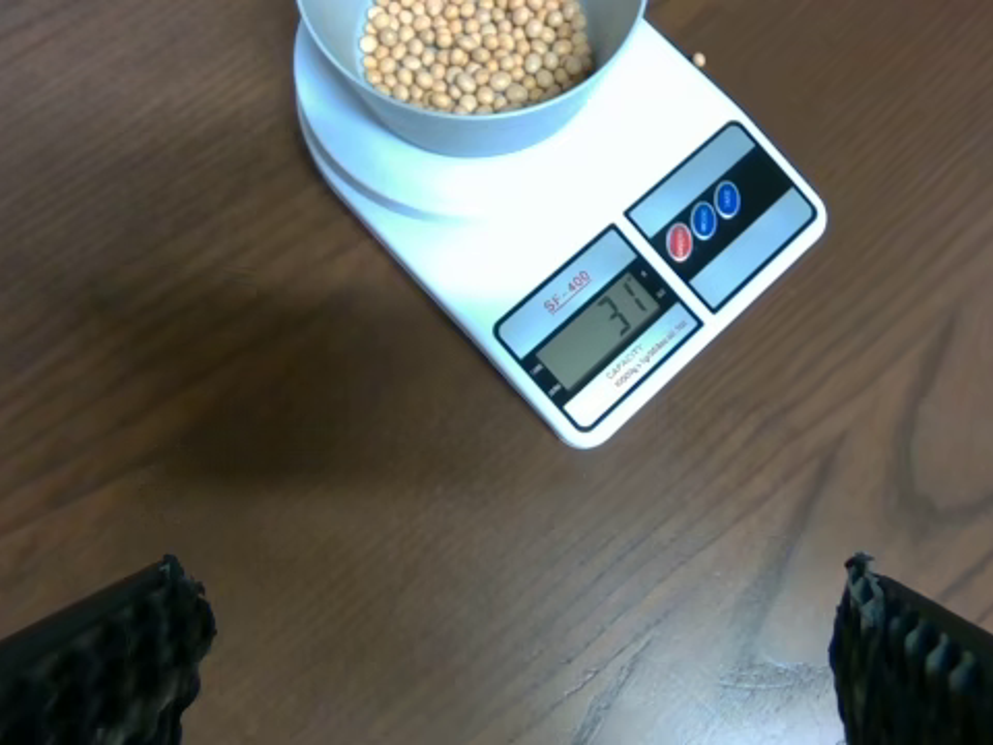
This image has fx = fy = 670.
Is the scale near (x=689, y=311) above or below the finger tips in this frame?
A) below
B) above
B
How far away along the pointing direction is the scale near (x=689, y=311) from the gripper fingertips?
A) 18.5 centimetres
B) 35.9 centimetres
A
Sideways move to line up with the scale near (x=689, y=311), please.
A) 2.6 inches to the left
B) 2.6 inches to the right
B
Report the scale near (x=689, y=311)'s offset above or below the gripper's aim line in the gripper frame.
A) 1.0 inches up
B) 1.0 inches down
B
